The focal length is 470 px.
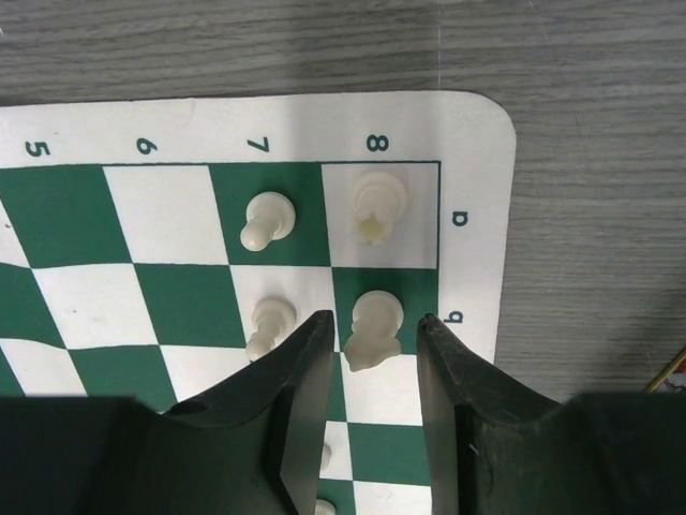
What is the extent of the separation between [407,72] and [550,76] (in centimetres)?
4.0

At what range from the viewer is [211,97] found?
14.4 centimetres

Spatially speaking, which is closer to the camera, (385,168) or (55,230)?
(385,168)

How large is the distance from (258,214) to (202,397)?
0.256 feet

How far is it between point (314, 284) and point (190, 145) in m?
0.061

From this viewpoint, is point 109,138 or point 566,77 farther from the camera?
point 109,138

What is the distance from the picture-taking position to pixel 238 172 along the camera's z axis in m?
0.152

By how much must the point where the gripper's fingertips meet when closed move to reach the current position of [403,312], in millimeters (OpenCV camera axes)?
(13, 0, 17)

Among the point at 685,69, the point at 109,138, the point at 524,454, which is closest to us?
the point at 524,454

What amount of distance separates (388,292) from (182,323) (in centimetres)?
8.2

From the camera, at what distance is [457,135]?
0.444ft

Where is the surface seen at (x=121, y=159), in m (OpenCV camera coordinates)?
(-0.072, -0.032, 0.157)

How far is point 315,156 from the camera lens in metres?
0.146

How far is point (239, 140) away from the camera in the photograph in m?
0.147

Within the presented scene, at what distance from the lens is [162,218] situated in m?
0.165

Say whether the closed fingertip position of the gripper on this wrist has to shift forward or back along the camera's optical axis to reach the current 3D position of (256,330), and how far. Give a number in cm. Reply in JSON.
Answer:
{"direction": "forward", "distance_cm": 1.9}

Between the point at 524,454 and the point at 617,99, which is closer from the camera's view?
the point at 524,454

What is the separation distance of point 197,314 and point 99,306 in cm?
4.0

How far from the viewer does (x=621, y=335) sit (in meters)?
0.157

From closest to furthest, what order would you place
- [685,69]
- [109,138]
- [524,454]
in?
1. [524,454]
2. [685,69]
3. [109,138]

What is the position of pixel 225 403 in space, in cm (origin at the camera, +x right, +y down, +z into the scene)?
(-1.8, 2.3, 7.4)

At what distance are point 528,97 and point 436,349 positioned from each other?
78 millimetres

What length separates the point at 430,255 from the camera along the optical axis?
15.4 centimetres

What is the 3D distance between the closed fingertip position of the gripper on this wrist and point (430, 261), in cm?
2.8

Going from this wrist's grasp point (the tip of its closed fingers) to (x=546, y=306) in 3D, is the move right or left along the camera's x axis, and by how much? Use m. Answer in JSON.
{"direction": "right", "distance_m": 0.062}

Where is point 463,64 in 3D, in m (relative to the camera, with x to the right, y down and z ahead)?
(0.034, -0.054, 0.127)

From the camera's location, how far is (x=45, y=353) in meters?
0.204
